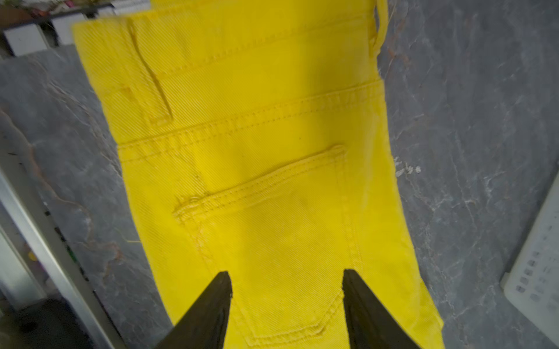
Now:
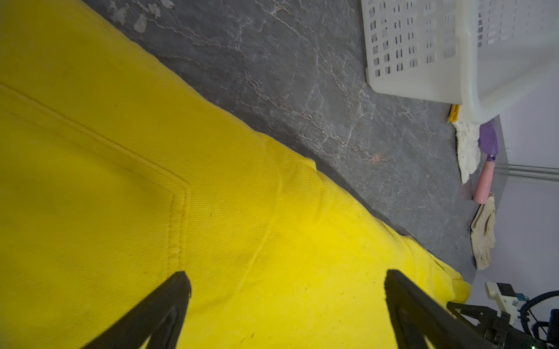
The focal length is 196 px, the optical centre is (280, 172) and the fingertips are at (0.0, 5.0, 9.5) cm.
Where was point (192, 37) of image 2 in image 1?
[416, 191]
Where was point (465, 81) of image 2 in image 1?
out of view
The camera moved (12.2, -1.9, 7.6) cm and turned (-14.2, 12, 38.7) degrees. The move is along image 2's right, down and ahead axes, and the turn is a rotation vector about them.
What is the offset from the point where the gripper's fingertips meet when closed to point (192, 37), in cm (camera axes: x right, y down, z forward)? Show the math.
In image 1: (416, 191)
Lens distortion: small
Corrected for the turn = (416, 191) rotated by (14.2, -12, -38.7) degrees = (339, 74)
Parallax in x = 339 − 192 = 147 px
Pixels from centre = 339 − 280 = 59 px
Depth = (focal length × move right − pixels from centre × move ahead) ÷ parallax = (196 × 12.2 − 59 × 7.6) ÷ 147 = (2391.2 − 448.4) ÷ 147 = 1942.8 ÷ 147 = 13.2 cm
Right of the camera ≈ -6.0 cm
Down from the camera ≈ -8.5 cm
Offset = (right, down, depth) − fingertips = (-6.0, -8.5, 13.2) − (0.0, 5.0, 9.5) = (-6.0, -13.5, 3.7) cm
Between the fingers? no
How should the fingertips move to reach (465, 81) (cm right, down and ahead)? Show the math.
In image 1: out of view, so can't triangulate
Depth by eye ≈ 13.2 cm
Right of the camera ≈ 12.5 cm
Down from the camera ≈ -5.8 cm
Offset = (right, down, depth) − fingertips = (12.5, -5.8, 13.2) − (0.0, 5.0, 9.5) = (12.5, -10.8, 3.7) cm
Between the fingers? no
